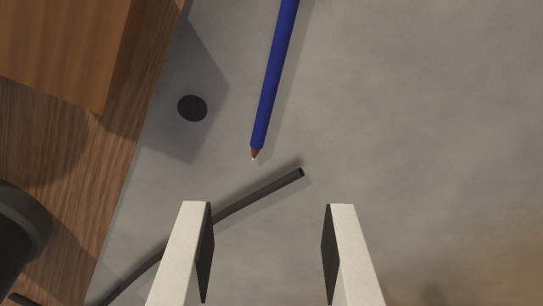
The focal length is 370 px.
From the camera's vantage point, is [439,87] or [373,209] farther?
[373,209]

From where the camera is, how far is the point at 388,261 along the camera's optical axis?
312 millimetres

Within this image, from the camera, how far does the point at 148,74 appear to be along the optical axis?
0.683ft

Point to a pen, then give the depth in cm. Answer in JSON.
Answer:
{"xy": [273, 72], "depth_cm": 19.7}

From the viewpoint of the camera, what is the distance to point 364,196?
265 mm

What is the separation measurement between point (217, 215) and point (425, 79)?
0.547ft

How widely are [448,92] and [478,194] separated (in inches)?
3.59

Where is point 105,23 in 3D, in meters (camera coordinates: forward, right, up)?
(0.156, -0.070, 0.054)

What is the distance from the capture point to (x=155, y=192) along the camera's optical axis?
27.2 centimetres

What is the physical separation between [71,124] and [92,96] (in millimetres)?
66

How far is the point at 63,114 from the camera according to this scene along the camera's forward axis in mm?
228

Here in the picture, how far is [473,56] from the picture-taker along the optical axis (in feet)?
0.643

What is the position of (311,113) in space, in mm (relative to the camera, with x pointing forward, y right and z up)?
(223, 24, 24)

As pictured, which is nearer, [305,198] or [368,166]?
[368,166]

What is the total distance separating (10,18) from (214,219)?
0.173 m

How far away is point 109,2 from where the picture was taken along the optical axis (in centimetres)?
15.1

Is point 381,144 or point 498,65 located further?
point 381,144

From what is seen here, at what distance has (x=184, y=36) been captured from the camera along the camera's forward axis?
0.643 feet

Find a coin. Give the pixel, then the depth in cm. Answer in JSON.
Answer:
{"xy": [192, 108], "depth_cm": 22.2}
